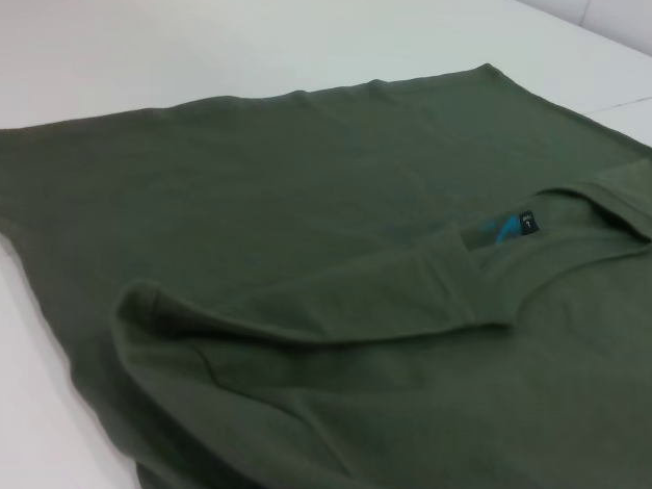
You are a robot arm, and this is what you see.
If I'm looking through this camera, how far away is the shirt located at (339,308)? (in centimeters) Answer in JSON. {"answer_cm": 33.2}
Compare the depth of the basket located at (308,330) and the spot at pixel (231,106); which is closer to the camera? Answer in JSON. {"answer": null}
